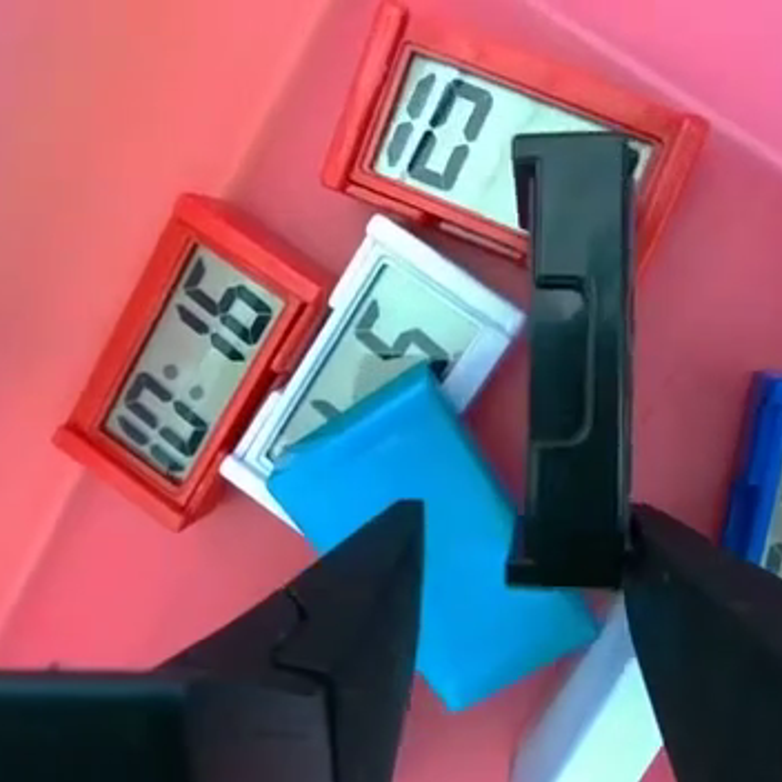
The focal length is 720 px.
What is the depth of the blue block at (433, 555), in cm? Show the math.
Actual size ≈ 5.8 cm
Endpoints: (340, 417), (516, 678)
Size in the image = √((516 − 340)² + (678 − 417)²) = 315 px
Depth = focal length × actual size ÷ size in the image = 720 × 5.8 ÷ 315 = 13.3 cm
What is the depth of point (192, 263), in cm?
14.4
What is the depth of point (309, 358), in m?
0.14
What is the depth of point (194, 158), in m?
0.15
